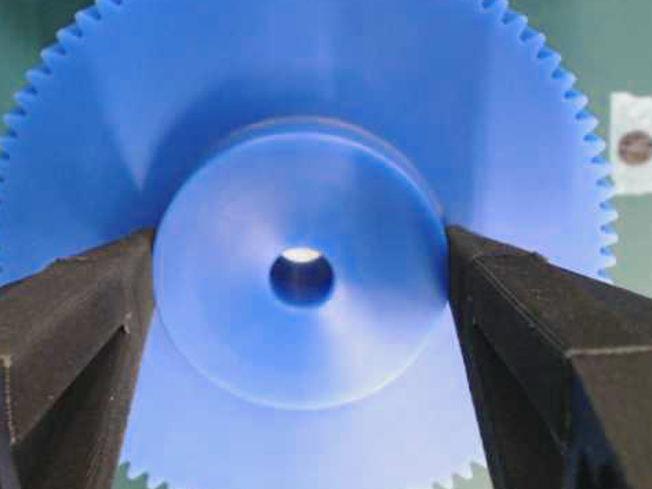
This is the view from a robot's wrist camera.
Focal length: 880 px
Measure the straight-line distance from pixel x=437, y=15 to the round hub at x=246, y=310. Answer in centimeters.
6 cm
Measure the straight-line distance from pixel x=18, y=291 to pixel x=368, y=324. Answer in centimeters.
6 cm
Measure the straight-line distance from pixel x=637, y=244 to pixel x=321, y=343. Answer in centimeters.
16 cm
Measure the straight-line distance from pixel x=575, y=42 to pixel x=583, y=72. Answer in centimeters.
1 cm
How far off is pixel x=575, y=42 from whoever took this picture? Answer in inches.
11 in
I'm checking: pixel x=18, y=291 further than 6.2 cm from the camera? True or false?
true
